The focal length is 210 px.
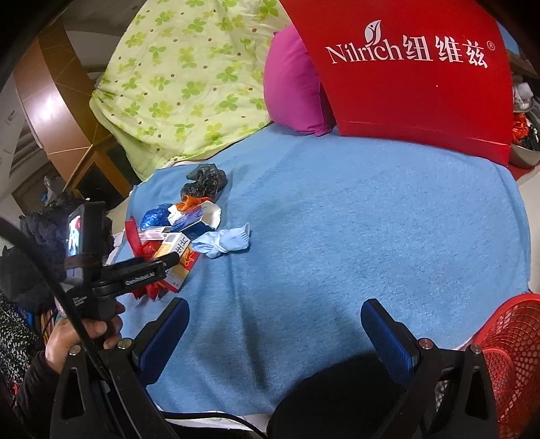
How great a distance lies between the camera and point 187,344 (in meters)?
0.204

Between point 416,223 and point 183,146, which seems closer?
point 416,223

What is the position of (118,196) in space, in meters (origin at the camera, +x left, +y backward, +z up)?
(0.875, -0.924, 0.235)

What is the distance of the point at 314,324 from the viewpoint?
6.63 inches

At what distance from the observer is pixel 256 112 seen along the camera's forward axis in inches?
31.15

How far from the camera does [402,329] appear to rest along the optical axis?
7.3cm

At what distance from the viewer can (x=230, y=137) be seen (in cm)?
80.4

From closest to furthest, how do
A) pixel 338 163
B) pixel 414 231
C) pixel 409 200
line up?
pixel 414 231 → pixel 409 200 → pixel 338 163

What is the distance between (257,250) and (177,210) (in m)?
0.204

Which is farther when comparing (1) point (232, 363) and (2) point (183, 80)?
(2) point (183, 80)

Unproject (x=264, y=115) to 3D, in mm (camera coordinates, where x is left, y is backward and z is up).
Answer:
(36, -789, 531)

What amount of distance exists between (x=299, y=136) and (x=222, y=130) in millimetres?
501

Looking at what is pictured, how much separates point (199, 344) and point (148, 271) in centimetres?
9.8

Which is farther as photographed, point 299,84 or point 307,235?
point 299,84

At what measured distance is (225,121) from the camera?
0.806m

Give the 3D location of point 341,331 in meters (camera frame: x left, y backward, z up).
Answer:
(-0.057, -0.154, -0.078)

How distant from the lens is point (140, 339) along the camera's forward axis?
66mm

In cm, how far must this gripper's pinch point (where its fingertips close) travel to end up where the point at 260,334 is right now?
7.7

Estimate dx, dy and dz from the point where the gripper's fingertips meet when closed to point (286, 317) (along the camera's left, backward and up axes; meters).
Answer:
(-0.012, -0.054, -0.038)

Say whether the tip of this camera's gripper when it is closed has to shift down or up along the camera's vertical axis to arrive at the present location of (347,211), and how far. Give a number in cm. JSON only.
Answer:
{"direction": "up", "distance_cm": 6.8}

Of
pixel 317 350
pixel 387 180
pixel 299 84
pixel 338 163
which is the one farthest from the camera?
pixel 299 84

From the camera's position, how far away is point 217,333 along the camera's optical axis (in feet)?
0.652

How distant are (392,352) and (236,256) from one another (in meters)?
0.221

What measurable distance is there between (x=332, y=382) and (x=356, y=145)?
1.174ft

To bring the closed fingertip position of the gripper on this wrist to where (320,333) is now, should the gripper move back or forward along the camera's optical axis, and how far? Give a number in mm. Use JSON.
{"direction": "forward", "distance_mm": 32}

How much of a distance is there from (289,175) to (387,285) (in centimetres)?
24.7

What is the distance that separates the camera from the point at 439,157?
0.711ft
